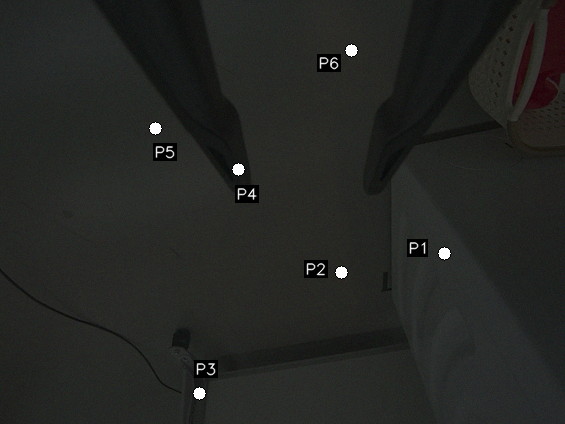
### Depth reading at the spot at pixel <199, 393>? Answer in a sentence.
The spot at pixel <199, 393> lies at roughly 823 mm from the camera.

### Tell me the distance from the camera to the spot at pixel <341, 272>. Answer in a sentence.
The spot at pixel <341, 272> is at a depth of 671 mm.

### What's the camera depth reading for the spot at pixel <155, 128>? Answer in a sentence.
The distance from the camera to the spot at pixel <155, 128> is 450 mm.

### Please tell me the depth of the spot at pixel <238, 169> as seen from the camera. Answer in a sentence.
The depth of the spot at pixel <238, 169> is 96 mm.

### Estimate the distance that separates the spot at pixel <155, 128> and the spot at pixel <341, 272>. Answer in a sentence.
distance from the spot at pixel <155, 128> to the spot at pixel <341, 272> is roughly 472 mm

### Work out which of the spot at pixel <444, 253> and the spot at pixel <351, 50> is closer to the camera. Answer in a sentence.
Of the spot at pixel <444, 253> and the spot at pixel <351, 50>, nearest the camera position is the spot at pixel <444, 253>.

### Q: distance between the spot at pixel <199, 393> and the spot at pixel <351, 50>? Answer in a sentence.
The spot at pixel <199, 393> and the spot at pixel <351, 50> sit about 902 mm from each other.

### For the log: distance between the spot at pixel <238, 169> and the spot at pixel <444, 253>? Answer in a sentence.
The real-world distance between the spot at pixel <238, 169> and the spot at pixel <444, 253> is approximately 308 mm.

